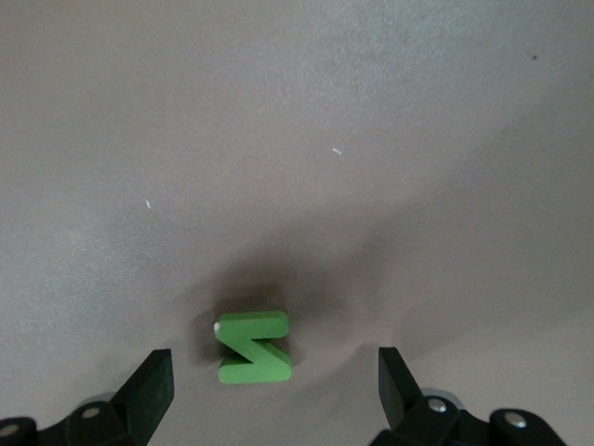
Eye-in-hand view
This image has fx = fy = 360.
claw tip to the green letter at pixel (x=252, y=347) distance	1.9 centimetres
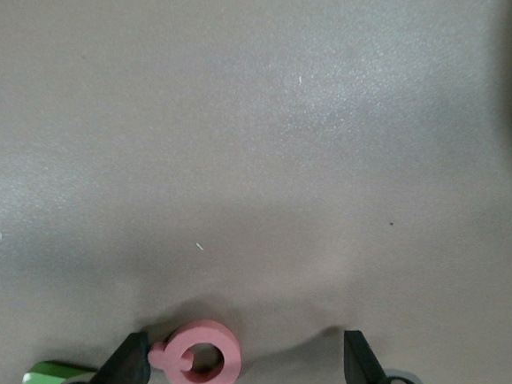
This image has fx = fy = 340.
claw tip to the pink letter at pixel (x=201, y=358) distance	2.4 centimetres
